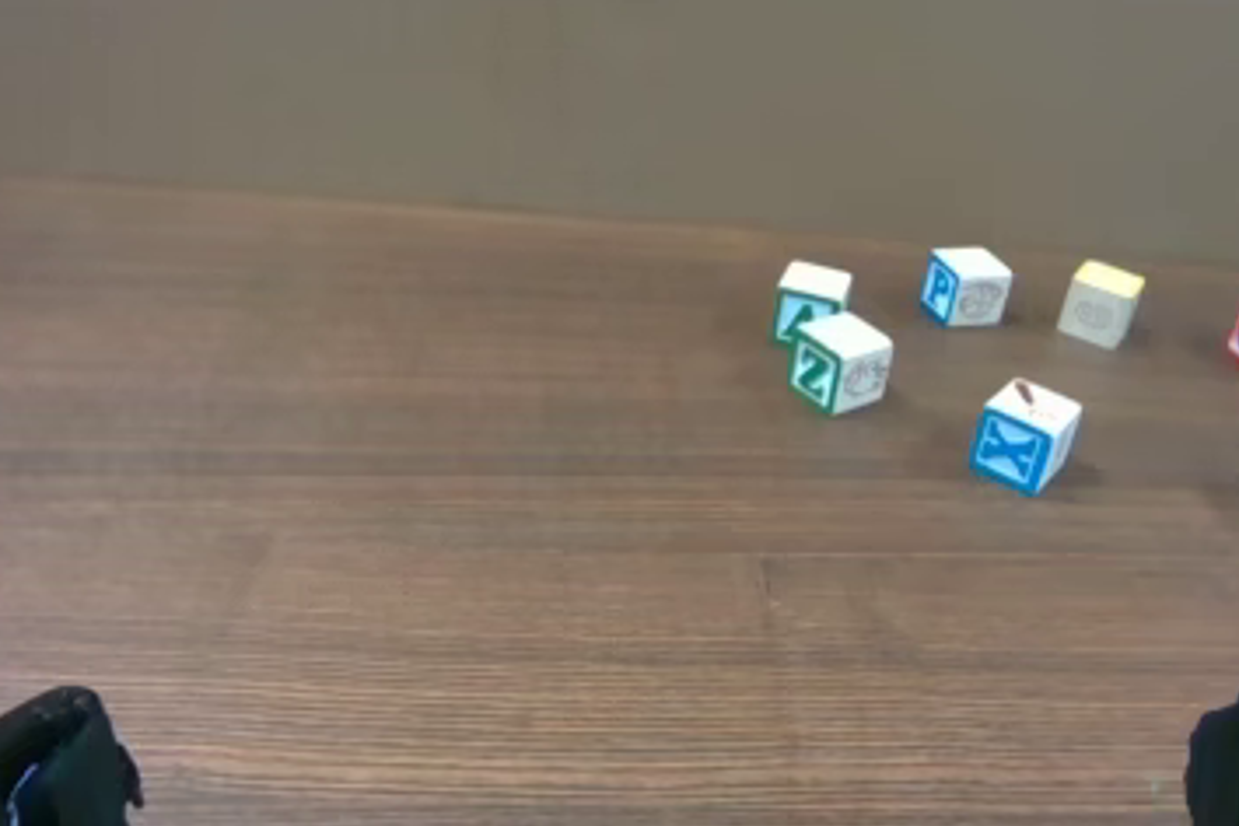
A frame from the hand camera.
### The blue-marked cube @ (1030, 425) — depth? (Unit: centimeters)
I'd estimate 43.0 centimeters.

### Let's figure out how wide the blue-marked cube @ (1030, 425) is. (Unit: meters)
0.035 meters wide.

